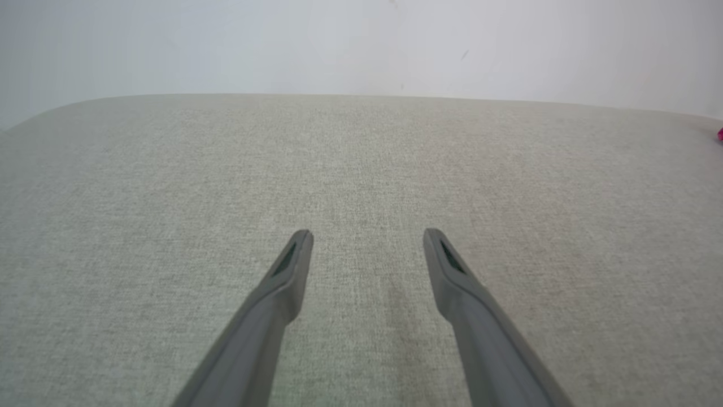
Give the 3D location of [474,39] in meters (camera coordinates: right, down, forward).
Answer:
(0.233, -0.320, 0.571)

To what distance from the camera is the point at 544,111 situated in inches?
12.79

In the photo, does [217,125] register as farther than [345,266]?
Yes

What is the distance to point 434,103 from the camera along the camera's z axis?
12.85 inches

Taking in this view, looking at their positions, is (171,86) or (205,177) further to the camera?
(171,86)

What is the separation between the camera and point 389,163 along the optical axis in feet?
0.697

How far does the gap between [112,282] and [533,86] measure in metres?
0.792

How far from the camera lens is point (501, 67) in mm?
612

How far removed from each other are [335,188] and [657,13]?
0.836m

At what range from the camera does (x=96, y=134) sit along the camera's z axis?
0.824 feet

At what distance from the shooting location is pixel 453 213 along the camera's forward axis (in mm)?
173

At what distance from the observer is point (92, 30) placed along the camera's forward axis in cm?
51.4

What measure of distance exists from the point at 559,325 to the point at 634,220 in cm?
11.0

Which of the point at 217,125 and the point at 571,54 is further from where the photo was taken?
the point at 571,54

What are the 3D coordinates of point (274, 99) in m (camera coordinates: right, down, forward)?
(-0.101, -0.112, 0.327)

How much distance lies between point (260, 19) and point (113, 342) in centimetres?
57.2

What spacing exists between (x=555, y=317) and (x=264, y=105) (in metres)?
0.309

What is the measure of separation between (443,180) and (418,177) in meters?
0.017

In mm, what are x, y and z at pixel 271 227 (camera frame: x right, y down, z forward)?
(-51, 19, 161)

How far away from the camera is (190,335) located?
11.7 cm

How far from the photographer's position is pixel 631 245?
0.161 m

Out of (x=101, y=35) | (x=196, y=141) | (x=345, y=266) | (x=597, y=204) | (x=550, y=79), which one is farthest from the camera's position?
(x=550, y=79)

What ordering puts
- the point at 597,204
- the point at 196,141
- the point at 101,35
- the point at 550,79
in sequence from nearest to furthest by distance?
the point at 597,204, the point at 196,141, the point at 101,35, the point at 550,79
